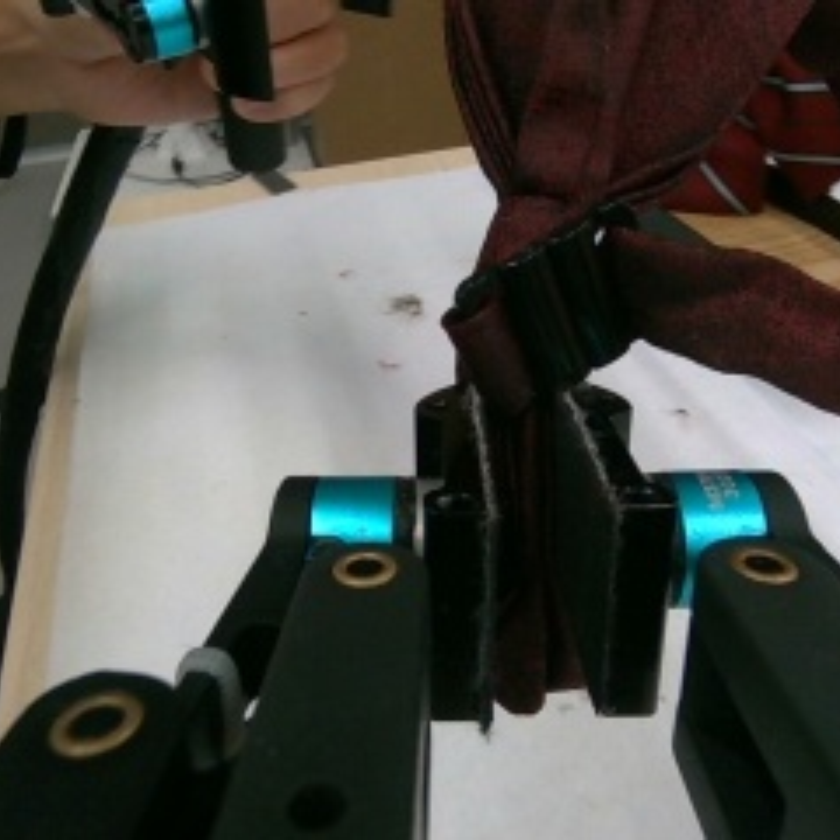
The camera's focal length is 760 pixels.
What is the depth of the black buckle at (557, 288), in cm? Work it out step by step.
True size ≈ 1.6 cm
Edges: (536, 247), (598, 365)
Apparent size = √((598 − 536)² + (365 − 247)²) = 133 px
Depth = focal length × true size ÷ apparent size = 760 × 1.6 ÷ 133 = 9.1 cm
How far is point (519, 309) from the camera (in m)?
0.092
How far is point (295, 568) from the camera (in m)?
0.079
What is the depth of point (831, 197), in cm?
43.2
